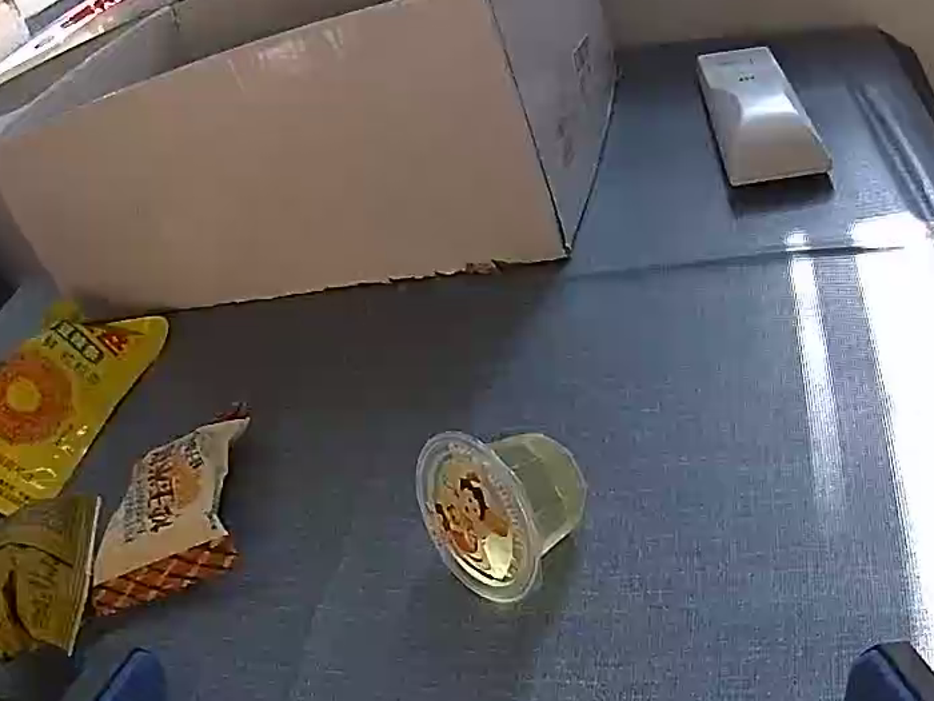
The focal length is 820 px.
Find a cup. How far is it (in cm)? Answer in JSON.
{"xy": [503, 502], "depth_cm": 20.2}
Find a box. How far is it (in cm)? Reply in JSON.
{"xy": [415, 134], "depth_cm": 29.8}
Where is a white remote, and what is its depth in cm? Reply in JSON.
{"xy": [763, 128], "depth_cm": 32.0}
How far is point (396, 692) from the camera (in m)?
0.209
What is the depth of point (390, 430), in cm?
28.6
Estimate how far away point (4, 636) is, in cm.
22.9
